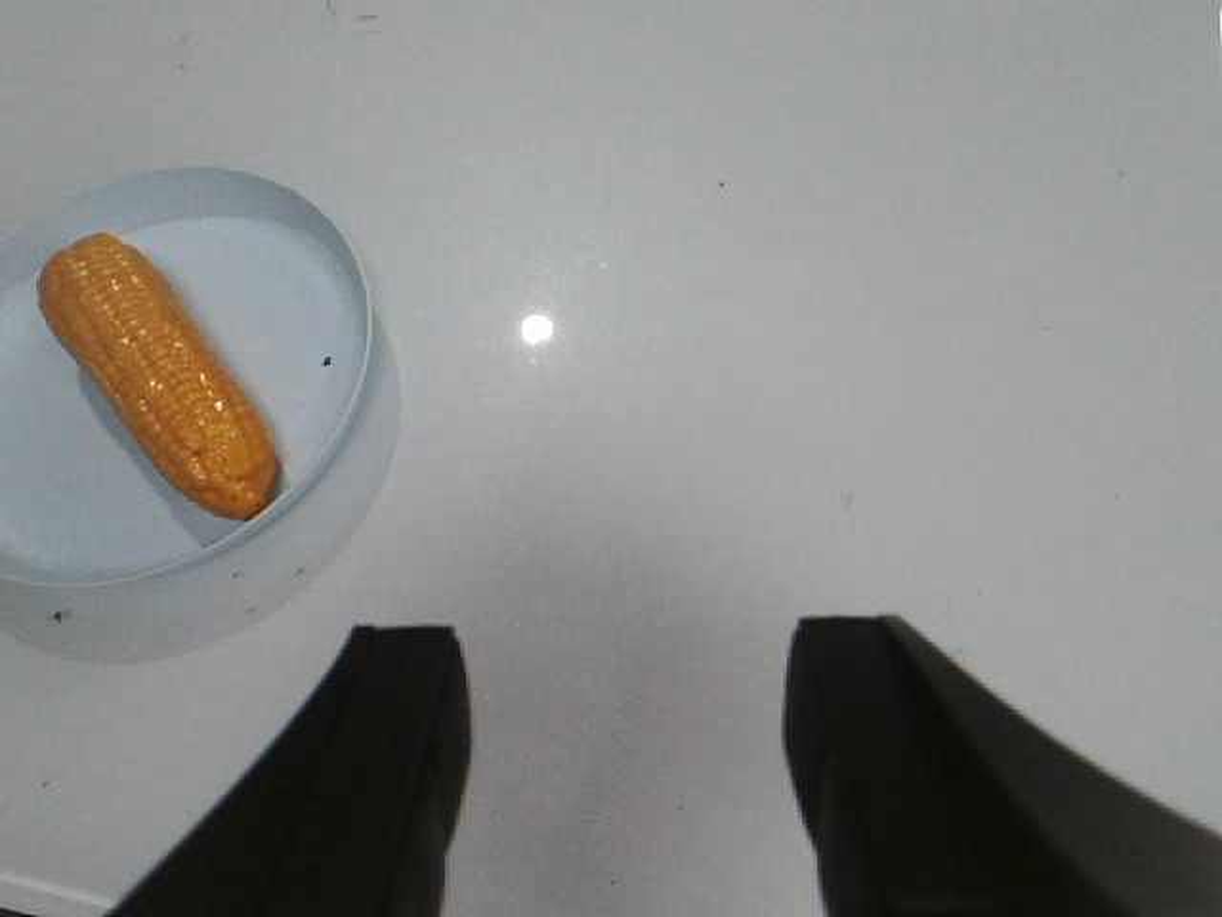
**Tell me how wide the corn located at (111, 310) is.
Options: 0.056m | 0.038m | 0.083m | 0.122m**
0.038m

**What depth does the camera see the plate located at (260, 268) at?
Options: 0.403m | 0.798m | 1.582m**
0.403m

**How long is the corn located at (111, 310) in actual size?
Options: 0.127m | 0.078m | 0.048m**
0.127m

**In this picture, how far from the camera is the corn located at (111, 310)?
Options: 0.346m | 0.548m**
0.346m

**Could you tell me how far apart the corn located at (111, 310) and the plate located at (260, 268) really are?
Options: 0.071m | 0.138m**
0.071m

